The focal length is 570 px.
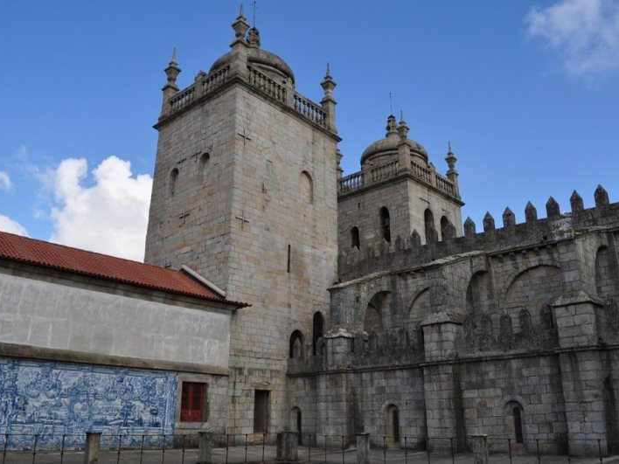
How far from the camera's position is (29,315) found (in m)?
16.6

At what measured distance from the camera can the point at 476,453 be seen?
13.4 m

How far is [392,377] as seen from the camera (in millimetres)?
20564

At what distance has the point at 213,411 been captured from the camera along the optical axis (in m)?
20.8

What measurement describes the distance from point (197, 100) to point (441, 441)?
18.4 metres

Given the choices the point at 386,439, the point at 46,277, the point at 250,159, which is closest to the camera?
the point at 46,277

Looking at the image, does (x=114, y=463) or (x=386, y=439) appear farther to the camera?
(x=386, y=439)

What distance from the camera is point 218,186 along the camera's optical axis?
2469 cm

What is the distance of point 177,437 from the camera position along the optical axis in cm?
1941

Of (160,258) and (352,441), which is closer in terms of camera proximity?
(352,441)

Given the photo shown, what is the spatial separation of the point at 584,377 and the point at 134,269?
1537 centimetres

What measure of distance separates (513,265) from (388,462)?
398 inches

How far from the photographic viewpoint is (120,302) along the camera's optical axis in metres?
18.8

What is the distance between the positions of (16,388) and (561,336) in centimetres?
1563

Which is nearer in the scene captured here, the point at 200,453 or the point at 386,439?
the point at 200,453

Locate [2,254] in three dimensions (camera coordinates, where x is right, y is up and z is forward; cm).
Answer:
(-887, -66, 1633)

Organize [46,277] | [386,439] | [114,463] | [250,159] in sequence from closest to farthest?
[114,463]
[46,277]
[386,439]
[250,159]

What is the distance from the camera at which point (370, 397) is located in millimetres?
21065

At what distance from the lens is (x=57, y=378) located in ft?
55.2

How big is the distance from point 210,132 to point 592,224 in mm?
16272

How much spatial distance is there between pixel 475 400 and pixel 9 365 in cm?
1396

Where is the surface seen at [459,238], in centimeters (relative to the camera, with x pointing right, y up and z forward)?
(640, -30, 2454)

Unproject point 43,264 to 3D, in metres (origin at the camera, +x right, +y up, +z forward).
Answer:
(-7.99, -0.97, 16.98)
